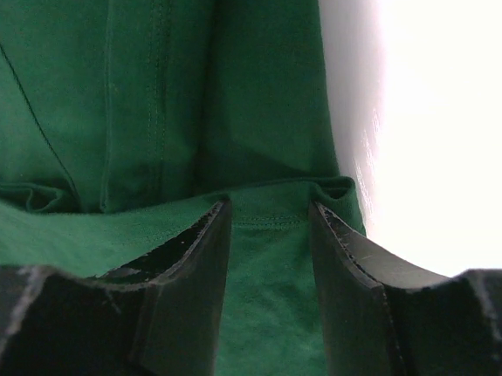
- Project the fingertip-to-green cloth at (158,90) vector onto the approach axis: how long is it? Tell me briefly.
- Looks like 2.8 cm.
- Tell me the sideways distance I'd have to cover to line up with the green cloth. Tell me briefly.
- 4.4 cm to the left, approximately.
